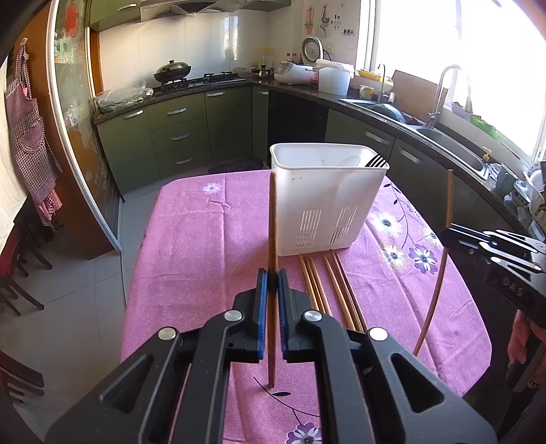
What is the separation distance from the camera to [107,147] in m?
1.142

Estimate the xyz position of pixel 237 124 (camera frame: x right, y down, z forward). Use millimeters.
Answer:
(-287, -853, 1642)

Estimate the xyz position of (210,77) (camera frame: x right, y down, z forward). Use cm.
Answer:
(-52.6, -126.3, 144.1)

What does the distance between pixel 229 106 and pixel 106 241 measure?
53.78 inches

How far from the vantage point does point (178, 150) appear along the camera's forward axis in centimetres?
152.2

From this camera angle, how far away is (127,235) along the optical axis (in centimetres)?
125.0

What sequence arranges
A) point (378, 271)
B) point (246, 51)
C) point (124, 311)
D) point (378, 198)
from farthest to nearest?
point (246, 51) > point (124, 311) > point (378, 198) > point (378, 271)

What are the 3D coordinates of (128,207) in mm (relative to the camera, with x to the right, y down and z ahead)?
(-1197, -136, 1460)

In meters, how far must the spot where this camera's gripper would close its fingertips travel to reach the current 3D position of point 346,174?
0.151

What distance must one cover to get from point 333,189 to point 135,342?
1.049 feet

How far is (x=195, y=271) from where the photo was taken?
292 mm

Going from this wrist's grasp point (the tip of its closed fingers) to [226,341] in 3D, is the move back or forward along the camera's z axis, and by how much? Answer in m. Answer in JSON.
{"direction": "back", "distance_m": 0.064}

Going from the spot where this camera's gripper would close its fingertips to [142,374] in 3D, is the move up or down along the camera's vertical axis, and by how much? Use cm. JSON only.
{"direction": "down", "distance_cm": 1.6}

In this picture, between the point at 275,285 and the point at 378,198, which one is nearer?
the point at 275,285

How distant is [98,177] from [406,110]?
2001 mm

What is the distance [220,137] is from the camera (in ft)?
5.420

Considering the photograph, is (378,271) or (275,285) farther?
(378,271)

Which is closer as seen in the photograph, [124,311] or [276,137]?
[124,311]

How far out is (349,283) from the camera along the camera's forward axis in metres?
0.284

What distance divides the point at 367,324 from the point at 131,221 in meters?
1.648

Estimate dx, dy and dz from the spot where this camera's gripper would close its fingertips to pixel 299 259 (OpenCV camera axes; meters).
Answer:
(0.044, 0.020, 0.185)

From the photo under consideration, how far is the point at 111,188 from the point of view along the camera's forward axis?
1.283m

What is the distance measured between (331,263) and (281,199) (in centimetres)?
14.1

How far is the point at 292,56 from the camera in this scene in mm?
1454

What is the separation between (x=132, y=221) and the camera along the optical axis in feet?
4.445

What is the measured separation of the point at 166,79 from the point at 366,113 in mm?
1501

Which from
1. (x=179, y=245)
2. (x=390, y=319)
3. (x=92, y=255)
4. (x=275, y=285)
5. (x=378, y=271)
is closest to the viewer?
(x=275, y=285)
